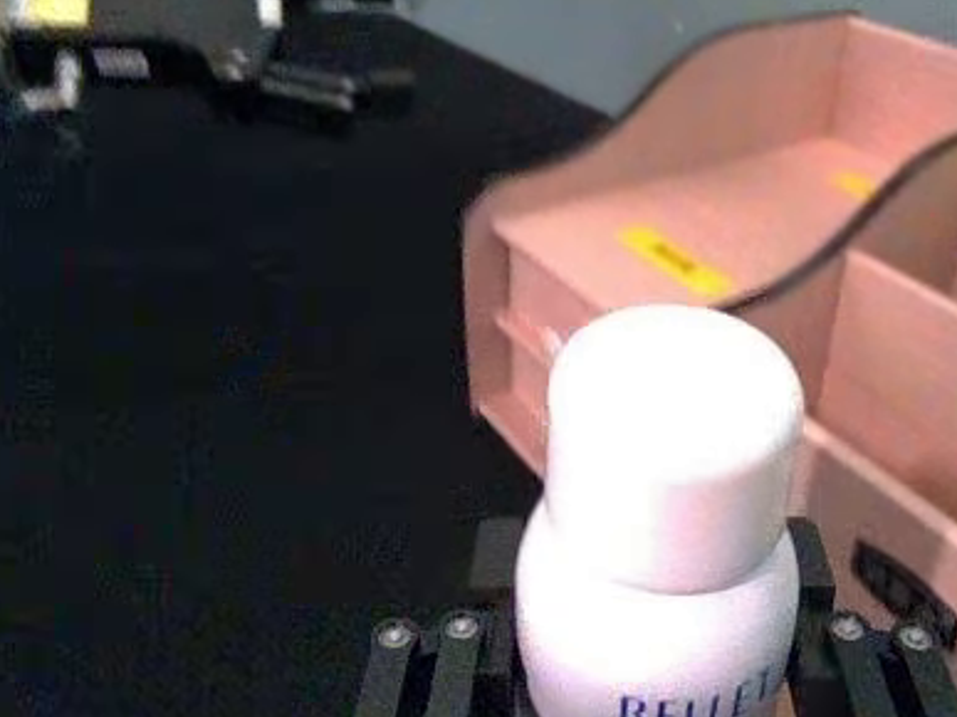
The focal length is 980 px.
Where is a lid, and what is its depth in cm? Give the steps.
Location: (676, 406)
Edges: (667, 592), (680, 308)
Span in the image = √((680 - 667)² + (592 - 308)²) = 284 px
Actual span ≈ 3.7 cm
Depth = focal length · actual span / span in the image = 980 · 3.7 / 284 = 12.8 cm
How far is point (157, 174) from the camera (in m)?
0.572
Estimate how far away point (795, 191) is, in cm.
38.1
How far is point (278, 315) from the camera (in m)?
0.442
